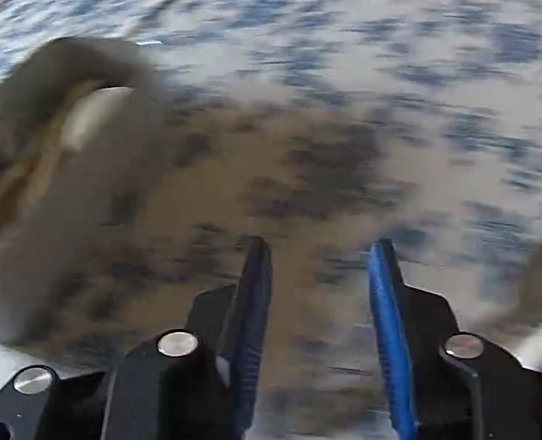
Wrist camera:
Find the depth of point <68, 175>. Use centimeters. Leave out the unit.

24

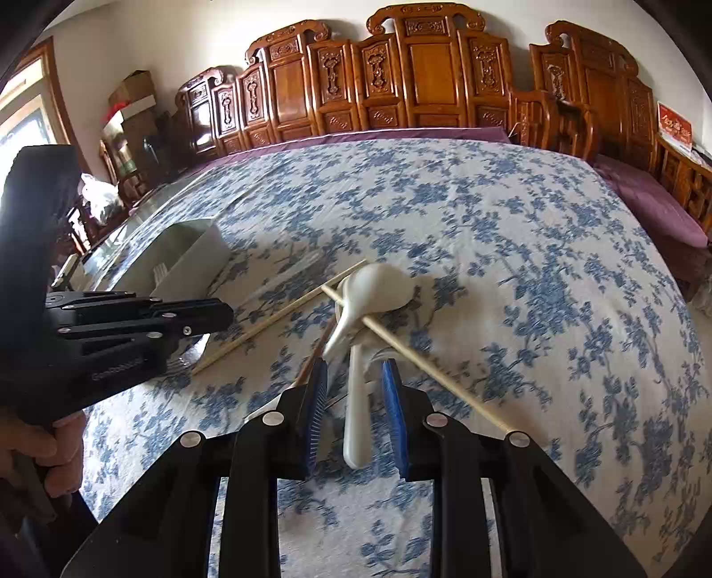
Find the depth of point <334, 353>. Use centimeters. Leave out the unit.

20

